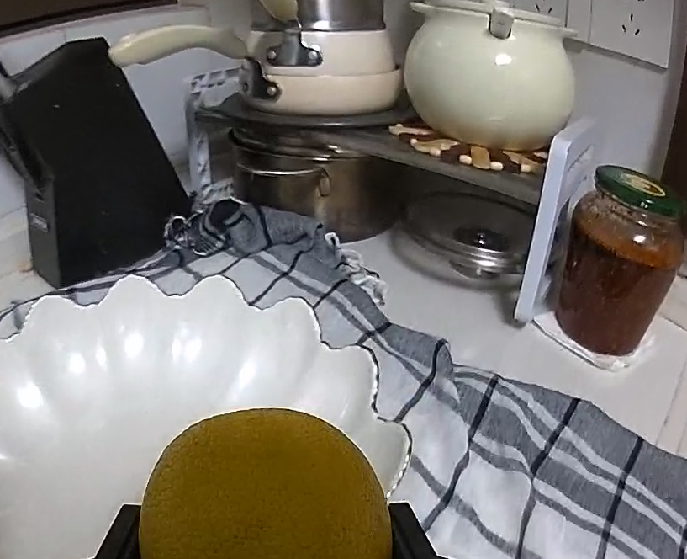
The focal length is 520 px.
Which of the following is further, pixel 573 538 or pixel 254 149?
pixel 254 149

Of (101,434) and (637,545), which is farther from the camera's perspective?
(101,434)

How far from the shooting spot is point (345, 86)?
48.5cm

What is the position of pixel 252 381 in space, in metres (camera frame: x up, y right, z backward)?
(-0.066, -0.059, -0.328)

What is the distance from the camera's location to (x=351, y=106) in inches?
19.45

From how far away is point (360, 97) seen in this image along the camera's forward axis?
1.620 ft

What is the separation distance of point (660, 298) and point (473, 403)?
0.666 feet

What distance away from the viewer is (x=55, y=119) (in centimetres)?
38.0

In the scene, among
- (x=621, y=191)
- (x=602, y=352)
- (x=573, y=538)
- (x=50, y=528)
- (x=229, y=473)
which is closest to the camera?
(x=229, y=473)

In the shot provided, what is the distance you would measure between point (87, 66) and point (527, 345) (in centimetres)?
44.8

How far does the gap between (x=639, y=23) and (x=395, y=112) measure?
27.8cm

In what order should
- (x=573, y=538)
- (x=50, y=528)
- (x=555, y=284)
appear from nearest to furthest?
(x=50, y=528)
(x=573, y=538)
(x=555, y=284)

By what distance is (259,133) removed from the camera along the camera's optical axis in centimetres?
52.4

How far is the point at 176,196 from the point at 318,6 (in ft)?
0.795

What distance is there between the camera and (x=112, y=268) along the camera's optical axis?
0.479 meters

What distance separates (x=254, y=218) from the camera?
0.519 metres

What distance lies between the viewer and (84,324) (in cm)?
32.5

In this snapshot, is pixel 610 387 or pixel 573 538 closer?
pixel 573 538

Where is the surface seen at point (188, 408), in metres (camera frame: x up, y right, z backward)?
(-0.084, -0.101, -0.323)

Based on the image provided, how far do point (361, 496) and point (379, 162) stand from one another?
1.538 feet

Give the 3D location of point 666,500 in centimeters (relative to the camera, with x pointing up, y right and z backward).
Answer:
(-13.5, 23.0, -28.4)

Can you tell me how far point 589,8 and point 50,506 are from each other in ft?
2.048

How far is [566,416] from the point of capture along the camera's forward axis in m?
0.327
